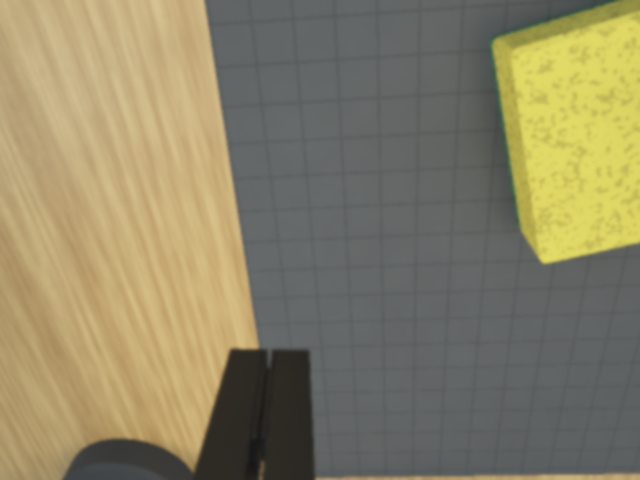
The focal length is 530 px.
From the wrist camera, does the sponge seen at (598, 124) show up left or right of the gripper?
right
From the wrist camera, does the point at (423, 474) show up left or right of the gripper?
right
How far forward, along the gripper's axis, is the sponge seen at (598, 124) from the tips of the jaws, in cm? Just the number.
10.5
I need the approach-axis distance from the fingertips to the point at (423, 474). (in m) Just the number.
0.128
